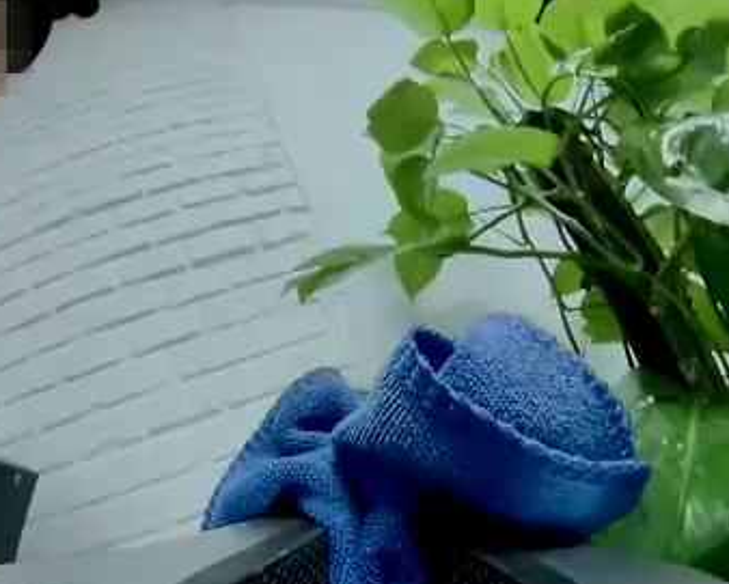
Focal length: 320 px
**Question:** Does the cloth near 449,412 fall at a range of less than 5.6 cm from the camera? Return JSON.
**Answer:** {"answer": false}

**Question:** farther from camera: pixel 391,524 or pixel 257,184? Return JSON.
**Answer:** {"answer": "pixel 257,184"}

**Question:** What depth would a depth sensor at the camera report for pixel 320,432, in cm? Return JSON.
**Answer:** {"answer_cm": 9.7}

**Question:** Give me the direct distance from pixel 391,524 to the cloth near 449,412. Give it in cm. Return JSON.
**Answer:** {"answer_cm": 3.8}

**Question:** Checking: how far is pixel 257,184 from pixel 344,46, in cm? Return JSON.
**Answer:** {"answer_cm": 75.9}

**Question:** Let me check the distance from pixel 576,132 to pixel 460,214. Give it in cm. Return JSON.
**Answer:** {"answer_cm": 22.6}

